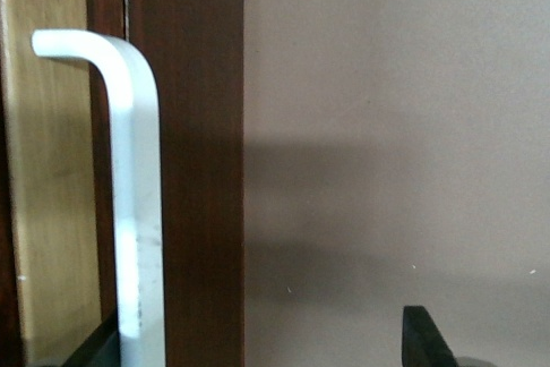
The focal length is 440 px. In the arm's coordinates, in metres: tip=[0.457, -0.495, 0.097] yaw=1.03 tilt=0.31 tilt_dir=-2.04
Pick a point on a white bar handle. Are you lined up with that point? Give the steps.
White bar handle: at (140, 229)
Where the gripper would land: (339, 247)
Error right in the picture: about -0.018 m
Error up in the picture: about 0.050 m
Picture right, in the arm's axes = (cos(yaw), sin(yaw)) = (cos(1.03), sin(1.03)) = (0.515, 0.857)
Picture up, in the arm's axes = (-sin(yaw), cos(yaw)) = (-0.857, 0.515)
Move = error right * picture right + error up * picture up = -0.018 * (0.515, 0.857) + 0.050 * (-0.857, 0.515) = (-0.052, 0.010) m
New position = tip + move = (0.457, -0.495) + (-0.052, 0.010) = (0.405, -0.485) m
Distance to move = sqrt((-0.052)^2 + 0.010^2) = 0.053 m
Lined up (within 0.02 m)? 0.053 >= 0.02, so no
